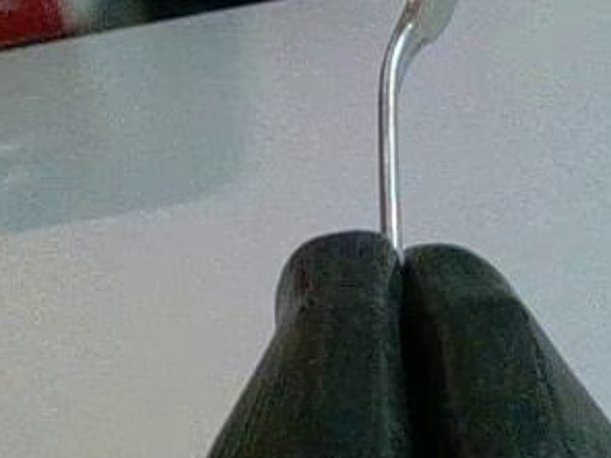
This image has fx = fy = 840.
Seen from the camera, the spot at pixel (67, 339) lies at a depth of 34.9 centimeters.
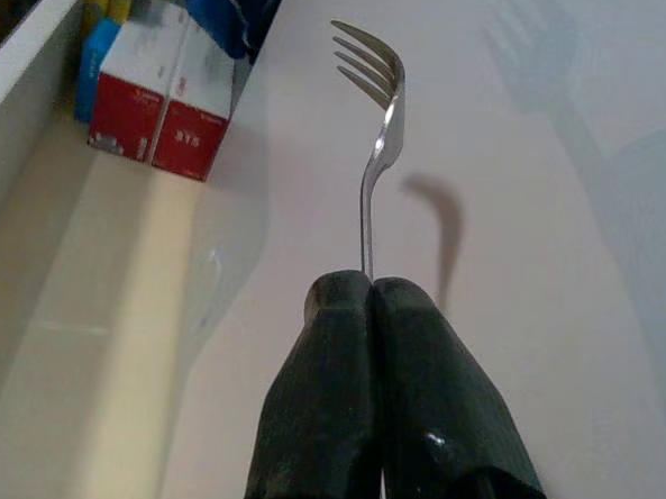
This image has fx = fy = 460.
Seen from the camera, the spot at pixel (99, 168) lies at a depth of 74.1 centimeters.
